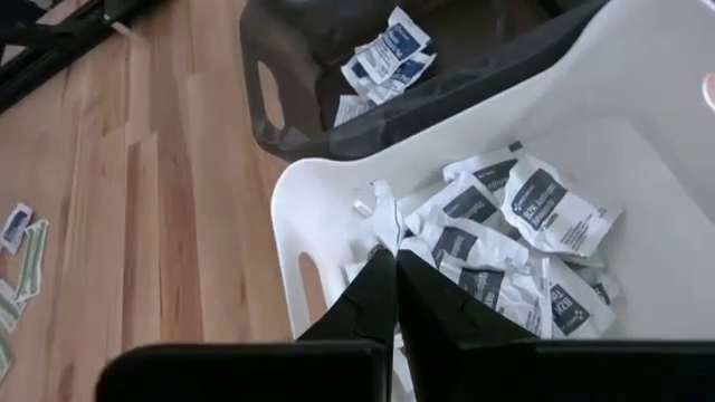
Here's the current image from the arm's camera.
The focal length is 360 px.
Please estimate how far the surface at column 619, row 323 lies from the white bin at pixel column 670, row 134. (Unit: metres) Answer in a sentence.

As the crow flies, the surface at column 619, row 323 to the white bin at pixel column 670, row 134 is 0.093 m.

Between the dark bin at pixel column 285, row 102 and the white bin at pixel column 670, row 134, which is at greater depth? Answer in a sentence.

For the dark bin at pixel column 285, row 102 versus the white bin at pixel column 670, row 134, the deeper object is the dark bin.

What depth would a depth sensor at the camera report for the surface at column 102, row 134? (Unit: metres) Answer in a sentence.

The camera depth at the surface at column 102, row 134 is 0.422 m.

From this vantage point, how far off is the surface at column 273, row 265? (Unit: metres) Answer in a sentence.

The camera's distance to the surface at column 273, row 265 comes out to 0.267 m.

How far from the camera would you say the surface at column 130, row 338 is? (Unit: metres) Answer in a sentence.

The surface at column 130, row 338 lies at roughly 0.297 m from the camera.

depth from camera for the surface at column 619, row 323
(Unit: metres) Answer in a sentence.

The estimated depth of the surface at column 619, row 323 from the camera is 0.164 m.

